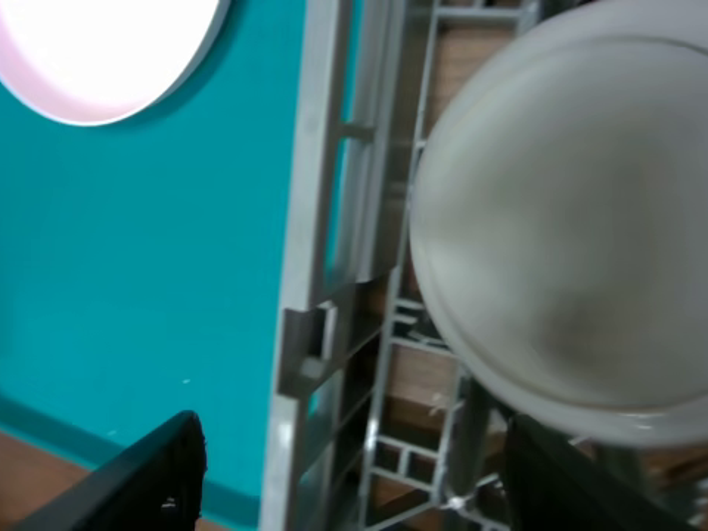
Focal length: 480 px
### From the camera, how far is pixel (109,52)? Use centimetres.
27.2 cm

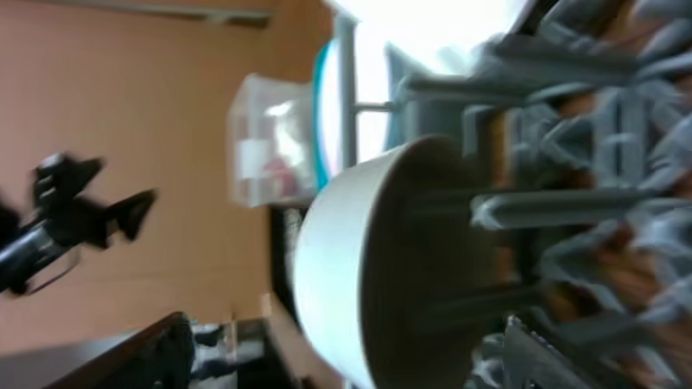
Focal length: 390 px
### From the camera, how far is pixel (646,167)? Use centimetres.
15.9 cm

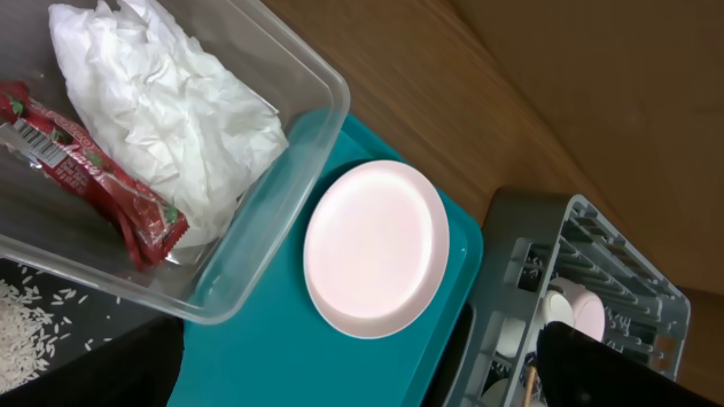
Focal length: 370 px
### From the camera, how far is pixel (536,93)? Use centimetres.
52.9 cm

